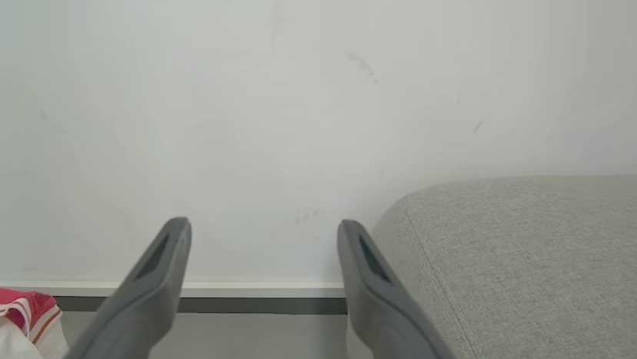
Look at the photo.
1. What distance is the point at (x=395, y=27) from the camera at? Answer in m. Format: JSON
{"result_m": 0.466}
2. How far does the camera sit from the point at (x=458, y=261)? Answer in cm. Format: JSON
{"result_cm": 30.3}
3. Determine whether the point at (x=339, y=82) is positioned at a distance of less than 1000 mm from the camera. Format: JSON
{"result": true}
